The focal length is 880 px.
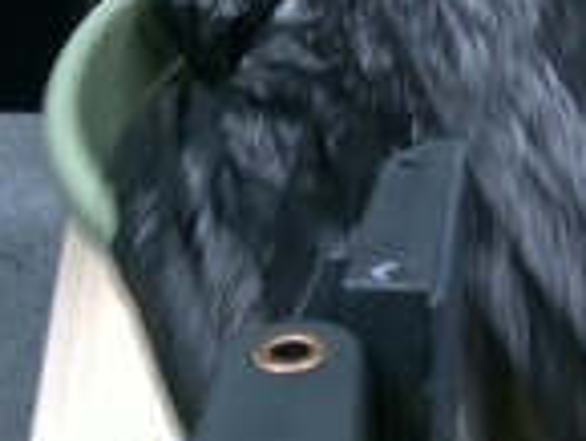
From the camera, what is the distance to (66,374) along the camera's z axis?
0.431 m

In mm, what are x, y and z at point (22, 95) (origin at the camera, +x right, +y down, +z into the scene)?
(-399, -194, 1438)

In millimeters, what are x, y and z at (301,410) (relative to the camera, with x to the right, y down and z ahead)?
(1, 13, 65)

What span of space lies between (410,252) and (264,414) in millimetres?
21

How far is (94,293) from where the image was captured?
0.466m

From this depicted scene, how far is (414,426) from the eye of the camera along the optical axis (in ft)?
0.248

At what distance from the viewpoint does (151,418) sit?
1.326ft

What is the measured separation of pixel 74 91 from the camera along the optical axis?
0.242m

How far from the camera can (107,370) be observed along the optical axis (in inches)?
16.86

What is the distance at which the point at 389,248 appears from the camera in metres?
0.080

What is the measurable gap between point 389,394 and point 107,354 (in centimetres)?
37.3

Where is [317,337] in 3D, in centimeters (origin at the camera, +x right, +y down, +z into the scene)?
(0.2, 0.9, 7.3)

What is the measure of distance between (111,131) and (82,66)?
0.063ft

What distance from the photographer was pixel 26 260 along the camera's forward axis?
150.7 centimetres

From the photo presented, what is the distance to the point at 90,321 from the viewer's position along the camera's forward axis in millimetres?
452
